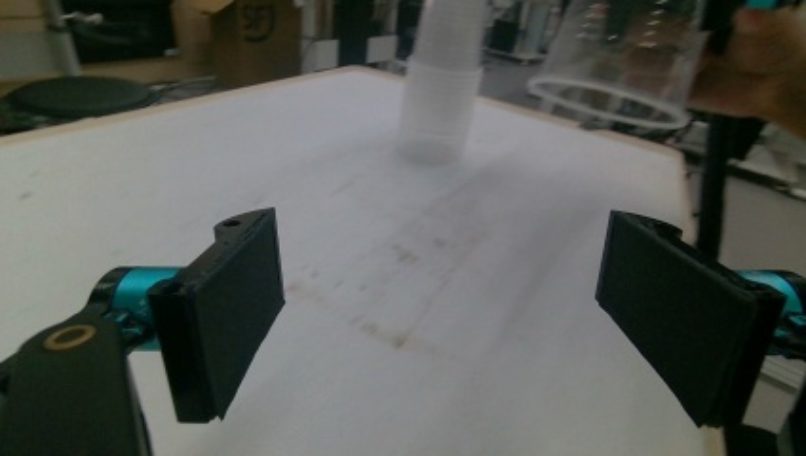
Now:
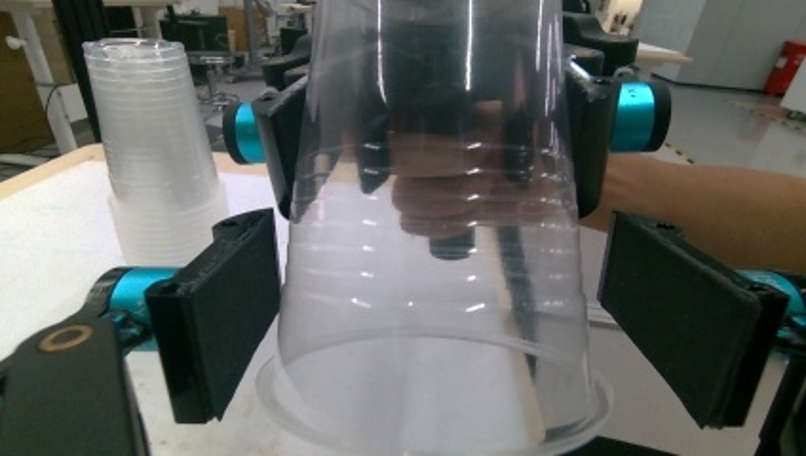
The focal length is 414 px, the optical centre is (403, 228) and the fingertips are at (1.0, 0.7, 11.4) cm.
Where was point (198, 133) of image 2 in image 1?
[477, 34]
